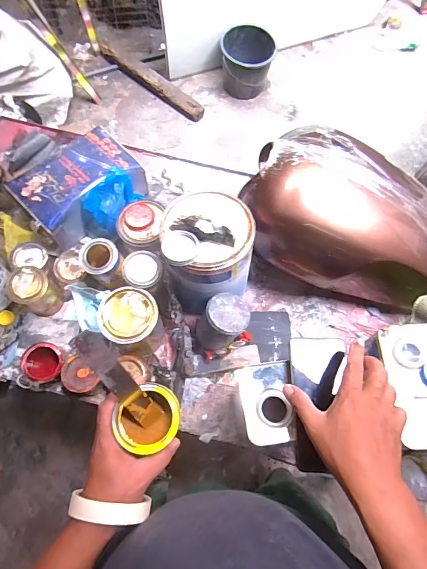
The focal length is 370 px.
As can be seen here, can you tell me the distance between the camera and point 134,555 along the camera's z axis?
32.6cm

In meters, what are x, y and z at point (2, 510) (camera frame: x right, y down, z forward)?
(-0.736, 0.789, 1.288)

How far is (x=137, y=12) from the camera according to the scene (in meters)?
2.03

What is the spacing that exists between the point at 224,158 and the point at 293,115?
0.47 metres

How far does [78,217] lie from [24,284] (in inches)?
7.97

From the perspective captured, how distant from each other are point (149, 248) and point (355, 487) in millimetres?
516

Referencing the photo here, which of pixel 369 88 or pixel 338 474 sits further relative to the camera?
pixel 369 88

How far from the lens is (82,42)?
2182 mm

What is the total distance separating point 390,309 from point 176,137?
1.43 metres

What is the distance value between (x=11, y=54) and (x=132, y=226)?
4.769 feet

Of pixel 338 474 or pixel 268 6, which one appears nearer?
pixel 338 474

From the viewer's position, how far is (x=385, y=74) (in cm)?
211.2

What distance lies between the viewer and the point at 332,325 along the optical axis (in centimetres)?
79.9

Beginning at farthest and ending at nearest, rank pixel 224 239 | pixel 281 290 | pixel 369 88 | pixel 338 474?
1. pixel 369 88
2. pixel 281 290
3. pixel 224 239
4. pixel 338 474

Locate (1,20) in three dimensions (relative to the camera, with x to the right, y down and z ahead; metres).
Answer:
(-0.890, -1.111, 1.553)

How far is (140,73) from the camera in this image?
6.427 ft

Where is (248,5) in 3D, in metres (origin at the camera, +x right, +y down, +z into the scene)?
(0.188, -1.487, 1.963)

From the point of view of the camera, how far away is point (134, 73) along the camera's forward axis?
6.496 feet

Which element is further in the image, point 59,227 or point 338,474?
point 59,227

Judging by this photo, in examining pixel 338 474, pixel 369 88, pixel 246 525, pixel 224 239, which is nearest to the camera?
pixel 246 525

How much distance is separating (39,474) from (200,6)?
223.1 centimetres

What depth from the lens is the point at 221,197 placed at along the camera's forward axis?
0.66 meters

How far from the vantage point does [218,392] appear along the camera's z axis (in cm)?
74.1
